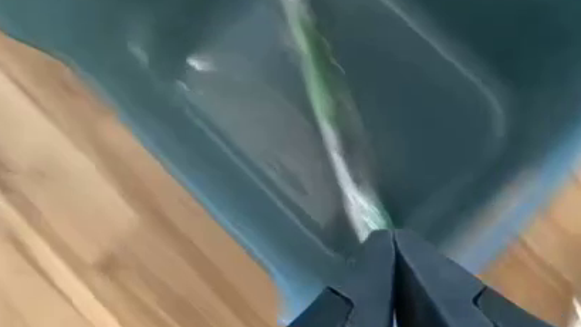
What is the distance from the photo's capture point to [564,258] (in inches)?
7.56

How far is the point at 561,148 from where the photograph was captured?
0.132 metres

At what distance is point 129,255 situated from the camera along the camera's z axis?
0.238 meters

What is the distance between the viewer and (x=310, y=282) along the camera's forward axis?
186 mm

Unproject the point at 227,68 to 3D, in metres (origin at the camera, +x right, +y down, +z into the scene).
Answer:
(-0.030, -0.047, 0.234)

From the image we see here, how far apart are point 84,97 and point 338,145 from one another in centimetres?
13.8

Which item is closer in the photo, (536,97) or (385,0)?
(536,97)

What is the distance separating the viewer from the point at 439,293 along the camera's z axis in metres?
0.069

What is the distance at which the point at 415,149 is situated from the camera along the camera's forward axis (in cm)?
20.7

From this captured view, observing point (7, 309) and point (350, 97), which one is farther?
point (7, 309)

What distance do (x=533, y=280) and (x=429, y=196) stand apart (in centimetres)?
6.0

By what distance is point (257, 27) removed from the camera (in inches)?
9.15

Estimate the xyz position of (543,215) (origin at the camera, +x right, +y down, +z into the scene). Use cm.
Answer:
(11.6, 2.4, 19.6)

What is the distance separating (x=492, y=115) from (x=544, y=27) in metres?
0.052

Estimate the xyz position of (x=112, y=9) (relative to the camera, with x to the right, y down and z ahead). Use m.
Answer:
(-0.082, -0.073, 0.229)

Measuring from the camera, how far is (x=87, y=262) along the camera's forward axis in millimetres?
243

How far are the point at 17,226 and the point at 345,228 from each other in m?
0.169

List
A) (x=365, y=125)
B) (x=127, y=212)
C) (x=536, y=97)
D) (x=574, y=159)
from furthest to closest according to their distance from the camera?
(x=127, y=212)
(x=365, y=125)
(x=536, y=97)
(x=574, y=159)

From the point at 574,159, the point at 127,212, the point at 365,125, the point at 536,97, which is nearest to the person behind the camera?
the point at 574,159

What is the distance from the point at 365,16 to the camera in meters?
0.221

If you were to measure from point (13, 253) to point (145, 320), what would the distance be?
3.09 inches

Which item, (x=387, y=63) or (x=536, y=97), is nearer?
(x=536, y=97)

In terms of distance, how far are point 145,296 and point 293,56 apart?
137mm
